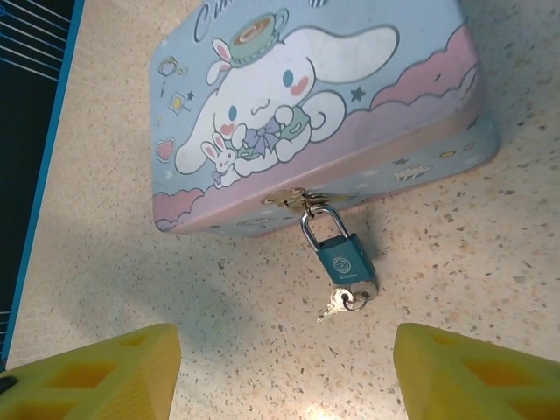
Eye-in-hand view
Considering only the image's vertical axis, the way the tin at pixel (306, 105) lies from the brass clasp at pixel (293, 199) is up.
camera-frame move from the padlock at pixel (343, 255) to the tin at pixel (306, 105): 0.8 inches left, 2.6 inches up and 1.4 inches back
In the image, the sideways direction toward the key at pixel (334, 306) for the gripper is right.
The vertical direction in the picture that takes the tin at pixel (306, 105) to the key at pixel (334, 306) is down.
